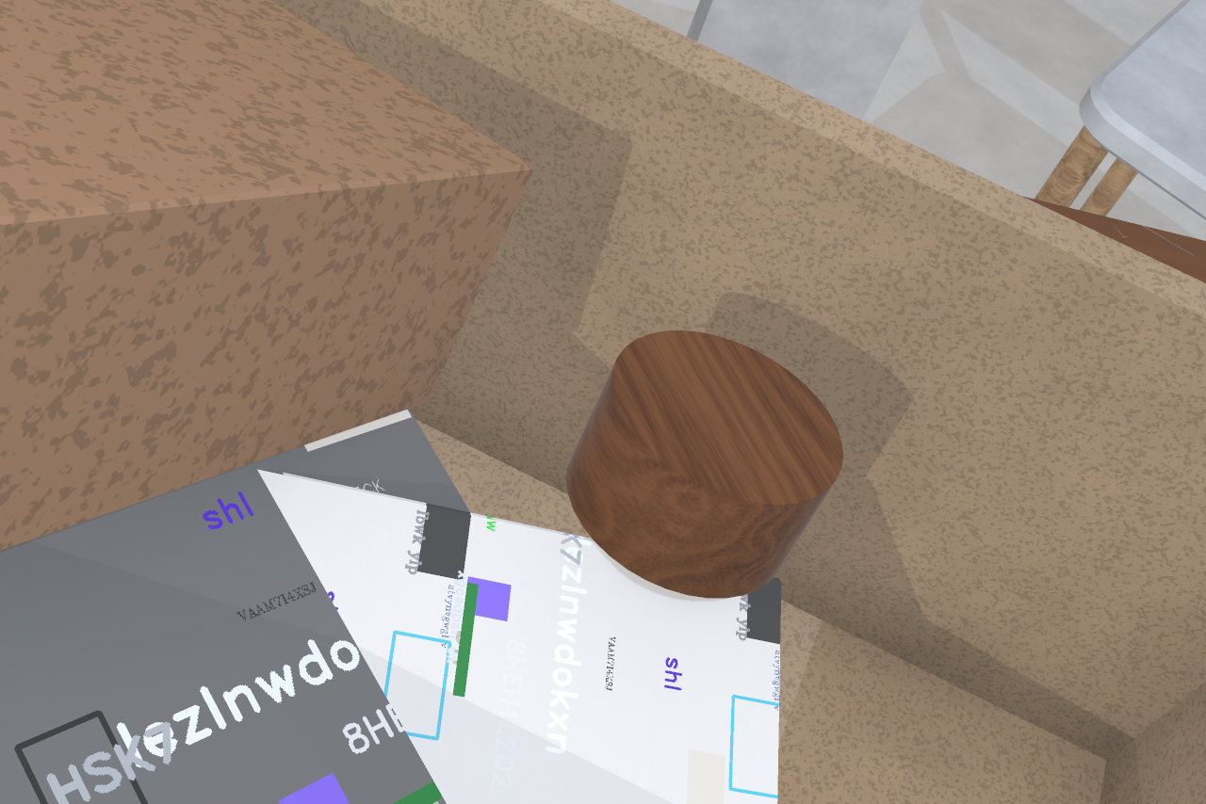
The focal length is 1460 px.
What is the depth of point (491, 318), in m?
0.42
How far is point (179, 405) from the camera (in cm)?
24.0
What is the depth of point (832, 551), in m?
0.43
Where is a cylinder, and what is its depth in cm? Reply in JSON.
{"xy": [702, 463], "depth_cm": 29.6}
